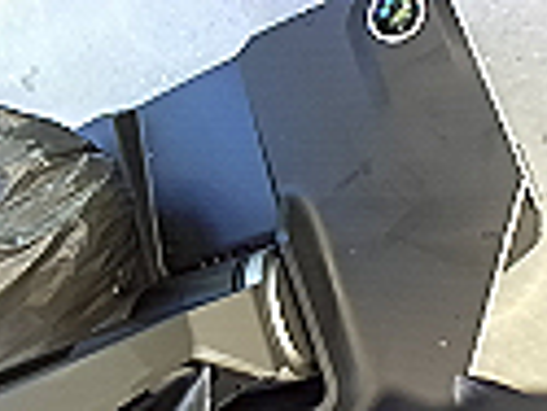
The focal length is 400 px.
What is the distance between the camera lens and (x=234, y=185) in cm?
48.1

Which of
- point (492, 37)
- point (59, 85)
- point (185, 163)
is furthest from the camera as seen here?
point (59, 85)

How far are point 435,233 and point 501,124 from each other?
0.114 metres

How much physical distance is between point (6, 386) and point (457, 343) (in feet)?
1.081

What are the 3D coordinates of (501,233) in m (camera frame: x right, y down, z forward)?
(0.198, 0.025, 0.340)

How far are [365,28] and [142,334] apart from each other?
35.1 cm

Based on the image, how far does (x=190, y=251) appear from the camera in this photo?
490mm

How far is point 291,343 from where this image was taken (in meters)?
0.344

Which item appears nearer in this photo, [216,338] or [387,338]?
[216,338]

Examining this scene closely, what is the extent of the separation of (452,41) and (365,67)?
0.083m

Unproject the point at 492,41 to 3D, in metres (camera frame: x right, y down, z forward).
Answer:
(0.340, -0.256, 0.608)

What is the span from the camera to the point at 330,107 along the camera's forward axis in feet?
1.369

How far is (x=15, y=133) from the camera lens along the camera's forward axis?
1.209ft

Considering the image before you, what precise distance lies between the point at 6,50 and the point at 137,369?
1.098 metres

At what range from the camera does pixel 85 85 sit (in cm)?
91.0

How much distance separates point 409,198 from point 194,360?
238 millimetres

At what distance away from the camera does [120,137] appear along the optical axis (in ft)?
1.747

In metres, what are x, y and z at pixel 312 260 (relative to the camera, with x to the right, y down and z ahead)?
(0.039, 0.054, 0.386)

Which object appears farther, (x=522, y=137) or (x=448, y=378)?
(x=522, y=137)

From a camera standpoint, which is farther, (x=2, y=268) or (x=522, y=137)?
(x=522, y=137)

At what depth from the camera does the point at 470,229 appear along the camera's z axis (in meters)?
0.349

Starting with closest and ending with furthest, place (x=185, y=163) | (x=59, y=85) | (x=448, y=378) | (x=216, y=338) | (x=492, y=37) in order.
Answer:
(x=216, y=338)
(x=448, y=378)
(x=185, y=163)
(x=492, y=37)
(x=59, y=85)

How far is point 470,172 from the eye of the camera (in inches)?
13.98
